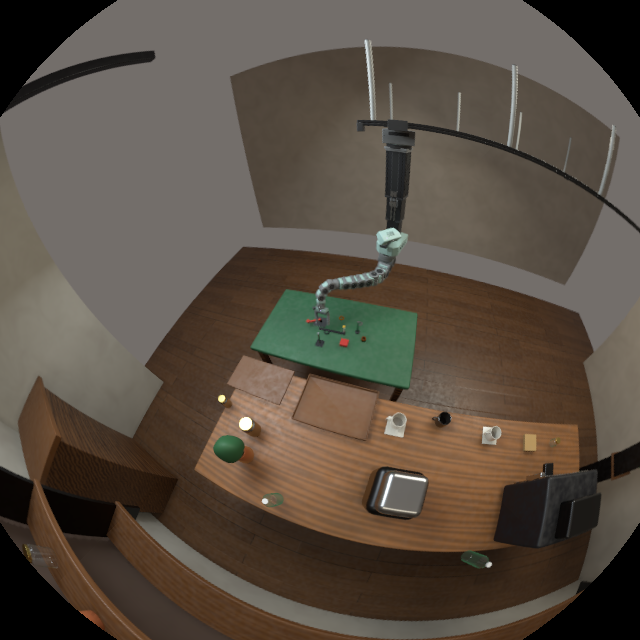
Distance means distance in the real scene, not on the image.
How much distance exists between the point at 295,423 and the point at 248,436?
1.196ft

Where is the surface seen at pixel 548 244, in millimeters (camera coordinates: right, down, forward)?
(4889, -1615, 2921)

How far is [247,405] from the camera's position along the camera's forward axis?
1.61 meters

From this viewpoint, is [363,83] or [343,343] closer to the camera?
[343,343]

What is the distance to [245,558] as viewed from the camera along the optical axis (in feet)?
4.21

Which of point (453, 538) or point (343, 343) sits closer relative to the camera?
point (453, 538)

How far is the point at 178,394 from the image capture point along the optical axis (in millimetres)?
2598

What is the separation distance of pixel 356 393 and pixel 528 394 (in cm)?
260.8

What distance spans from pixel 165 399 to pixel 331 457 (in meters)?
2.56

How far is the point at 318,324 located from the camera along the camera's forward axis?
6.802ft

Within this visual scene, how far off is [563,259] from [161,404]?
8131mm

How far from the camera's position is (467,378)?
2.38m

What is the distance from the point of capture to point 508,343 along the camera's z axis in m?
2.59

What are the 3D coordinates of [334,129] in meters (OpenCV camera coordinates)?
(0.266, -3.497, 3.160)

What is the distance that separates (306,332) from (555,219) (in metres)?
5.34

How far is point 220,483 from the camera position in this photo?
121.0 centimetres

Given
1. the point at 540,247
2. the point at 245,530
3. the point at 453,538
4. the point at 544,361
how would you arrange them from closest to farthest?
the point at 453,538
the point at 245,530
the point at 544,361
the point at 540,247

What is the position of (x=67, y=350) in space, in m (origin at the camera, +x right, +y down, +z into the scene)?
(-2.614, 0.316, 1.292)

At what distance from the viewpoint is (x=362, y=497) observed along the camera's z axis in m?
1.12

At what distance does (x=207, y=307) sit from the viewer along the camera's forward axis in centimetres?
366.8

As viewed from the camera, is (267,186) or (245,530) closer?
(245,530)

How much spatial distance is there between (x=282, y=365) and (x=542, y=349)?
13.321 ft

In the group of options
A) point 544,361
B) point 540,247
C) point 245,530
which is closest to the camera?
point 245,530
